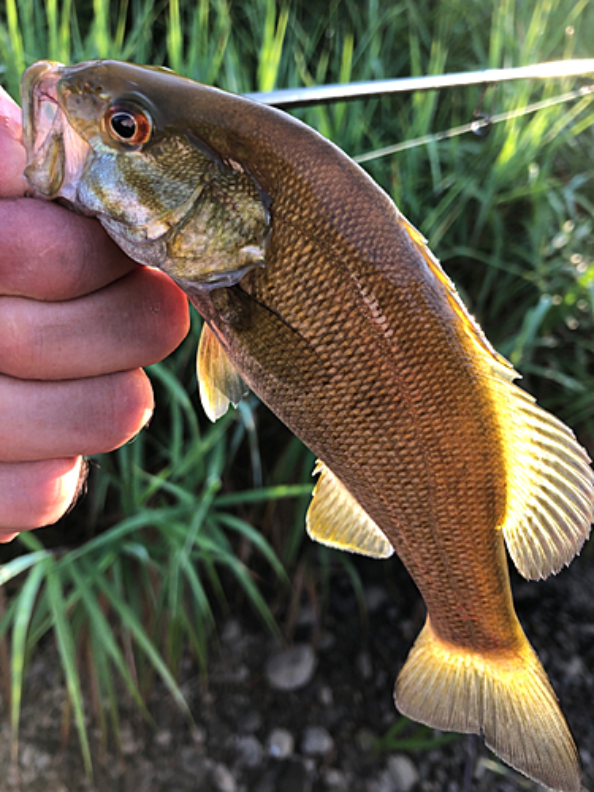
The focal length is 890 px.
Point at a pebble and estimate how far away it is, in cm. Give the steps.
Location: (290, 667)
Endpoints: (270, 683), (312, 651)
Apparent size = sqrt((312 - 270)**2 + (683 - 651)**2) = 53 px
True size ~ 4.0 cm
Distance = focal length * true size / apparent size = 890 * 4.0 / 53 = 67.2 cm
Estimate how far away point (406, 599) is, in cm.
70.8
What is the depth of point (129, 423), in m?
0.380
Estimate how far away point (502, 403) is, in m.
0.342
